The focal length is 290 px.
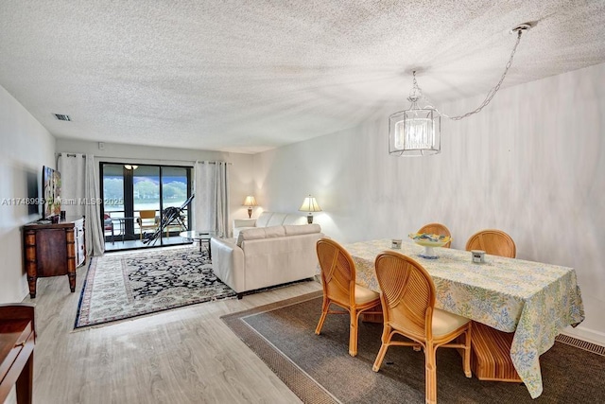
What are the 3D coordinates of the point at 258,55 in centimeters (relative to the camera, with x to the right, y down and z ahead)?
(-35, -115, 230)

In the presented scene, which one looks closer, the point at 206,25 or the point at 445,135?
the point at 206,25

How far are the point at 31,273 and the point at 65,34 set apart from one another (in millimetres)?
3036

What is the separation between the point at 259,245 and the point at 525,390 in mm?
2776

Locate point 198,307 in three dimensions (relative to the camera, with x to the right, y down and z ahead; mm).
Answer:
(-1177, 1193, 3336)

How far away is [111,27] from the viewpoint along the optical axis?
1.90 m

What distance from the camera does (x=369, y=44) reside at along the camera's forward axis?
7.04 feet

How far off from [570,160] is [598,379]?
1.78m

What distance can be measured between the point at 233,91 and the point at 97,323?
271cm

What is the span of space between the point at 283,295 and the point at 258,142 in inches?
141

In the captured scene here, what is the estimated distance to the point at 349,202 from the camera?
504 cm

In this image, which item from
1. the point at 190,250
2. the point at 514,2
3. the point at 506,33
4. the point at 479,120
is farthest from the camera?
the point at 190,250

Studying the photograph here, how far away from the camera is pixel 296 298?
142 inches

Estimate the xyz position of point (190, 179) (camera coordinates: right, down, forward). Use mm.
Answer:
(-2876, -583, 7531)

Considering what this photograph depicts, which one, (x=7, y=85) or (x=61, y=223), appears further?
(x=61, y=223)

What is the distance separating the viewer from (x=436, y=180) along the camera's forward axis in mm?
3740

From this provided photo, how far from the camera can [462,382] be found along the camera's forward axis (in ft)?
6.57

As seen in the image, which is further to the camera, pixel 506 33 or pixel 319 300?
pixel 319 300

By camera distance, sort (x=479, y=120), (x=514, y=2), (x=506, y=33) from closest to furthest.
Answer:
(x=514, y=2) < (x=506, y=33) < (x=479, y=120)

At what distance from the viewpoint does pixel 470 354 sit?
2123mm

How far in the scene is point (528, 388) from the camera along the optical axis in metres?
1.57

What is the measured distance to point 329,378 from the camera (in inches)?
81.1

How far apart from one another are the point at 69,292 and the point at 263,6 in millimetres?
4153
